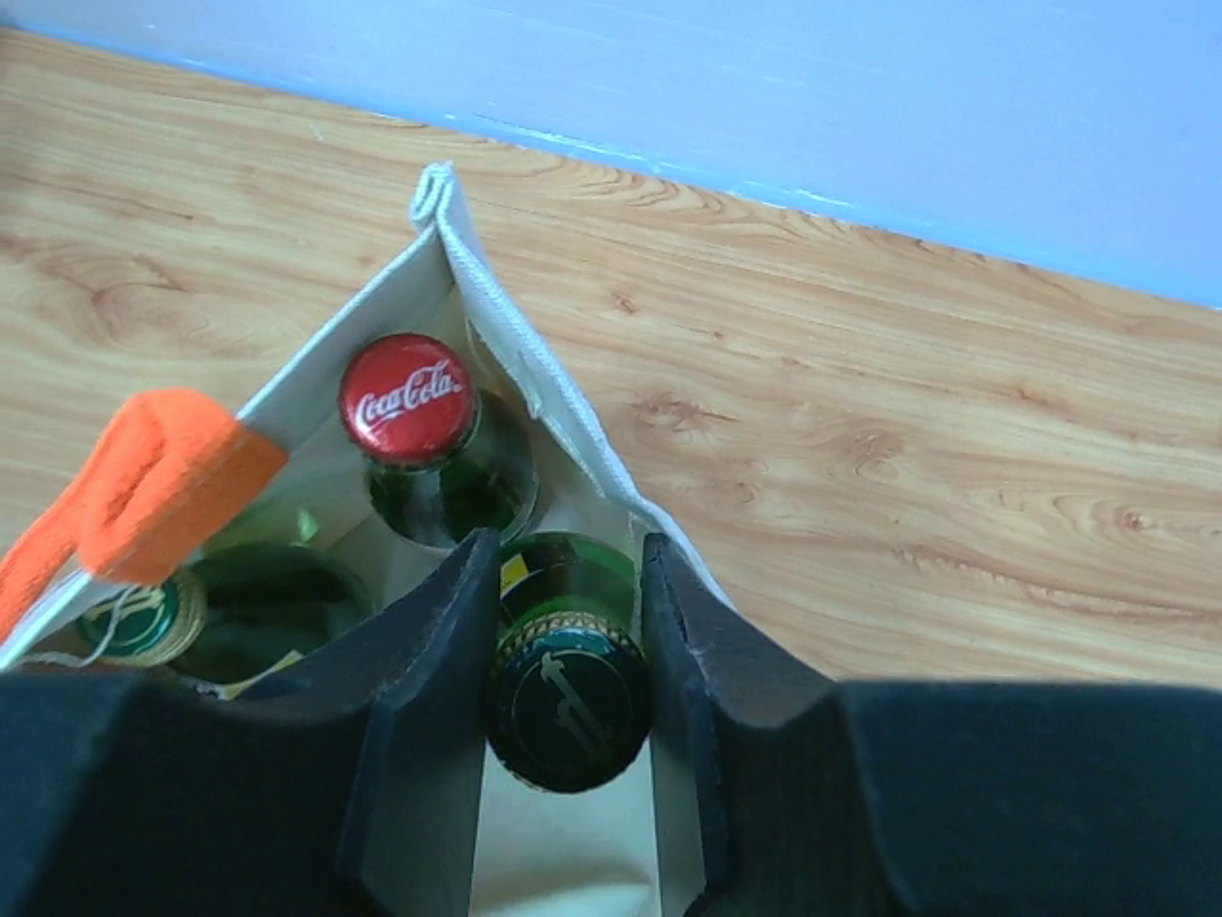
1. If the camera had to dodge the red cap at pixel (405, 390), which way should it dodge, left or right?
Right.
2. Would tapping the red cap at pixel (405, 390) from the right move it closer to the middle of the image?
No.
